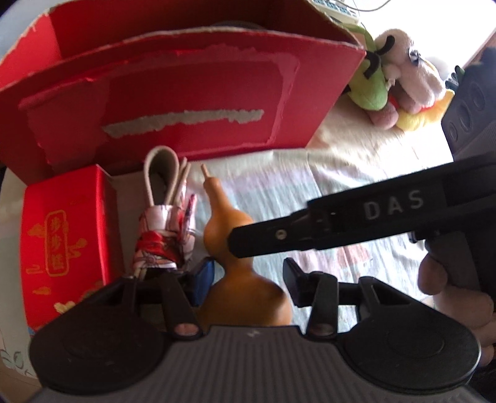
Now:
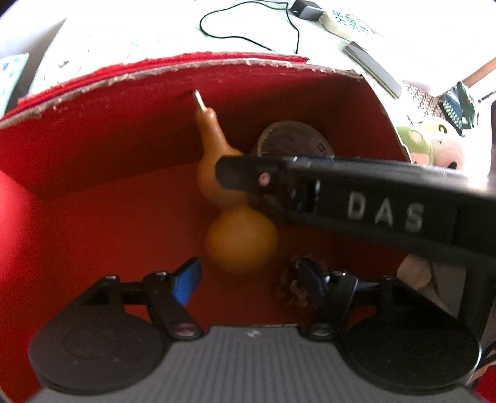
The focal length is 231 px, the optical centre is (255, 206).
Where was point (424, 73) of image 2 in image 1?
hidden
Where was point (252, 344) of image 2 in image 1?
on the gripper
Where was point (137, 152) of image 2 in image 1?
[144, 28]
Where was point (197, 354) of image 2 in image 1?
on the gripper
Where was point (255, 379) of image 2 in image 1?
on the gripper
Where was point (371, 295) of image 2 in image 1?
on the gripper
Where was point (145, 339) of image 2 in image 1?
on the gripper
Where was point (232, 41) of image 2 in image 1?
hidden
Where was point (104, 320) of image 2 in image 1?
on the gripper
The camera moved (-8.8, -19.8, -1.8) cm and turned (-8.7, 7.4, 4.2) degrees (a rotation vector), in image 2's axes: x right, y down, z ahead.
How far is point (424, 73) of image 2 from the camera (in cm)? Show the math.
In image 1: hidden, so can't triangulate
Estimated depth ≈ 66.5 cm
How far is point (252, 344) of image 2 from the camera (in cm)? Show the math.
In image 1: it moves with the camera, so can't triangulate
Estimated depth ≈ 5.5 cm
